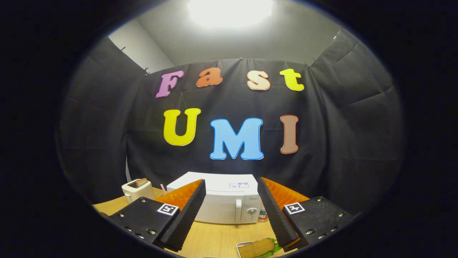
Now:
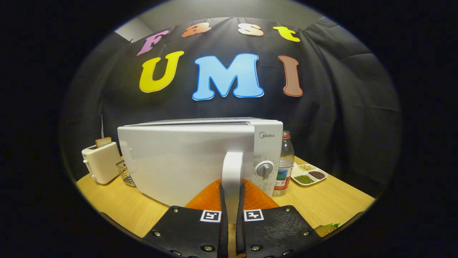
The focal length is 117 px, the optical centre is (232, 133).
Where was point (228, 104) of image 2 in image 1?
[237, 163]
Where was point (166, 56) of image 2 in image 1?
[185, 112]
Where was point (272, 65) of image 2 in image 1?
[274, 128]
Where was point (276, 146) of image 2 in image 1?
[258, 202]
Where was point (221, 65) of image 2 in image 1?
[232, 130]
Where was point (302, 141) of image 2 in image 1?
[294, 184]
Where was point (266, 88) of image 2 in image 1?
[266, 151]
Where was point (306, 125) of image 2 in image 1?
[298, 174]
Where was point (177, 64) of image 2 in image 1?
[196, 123]
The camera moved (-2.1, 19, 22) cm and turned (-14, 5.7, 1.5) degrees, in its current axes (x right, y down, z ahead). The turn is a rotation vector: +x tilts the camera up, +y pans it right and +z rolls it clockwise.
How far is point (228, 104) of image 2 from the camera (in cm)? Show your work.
Same point in image 1: (237, 163)
Lens distortion: too large to triangulate
Estimated depth ≈ 53.1 cm
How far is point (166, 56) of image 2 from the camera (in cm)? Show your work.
Same point in image 1: (185, 112)
Lens distortion: too large to triangulate
Estimated depth ≈ 48.4 cm
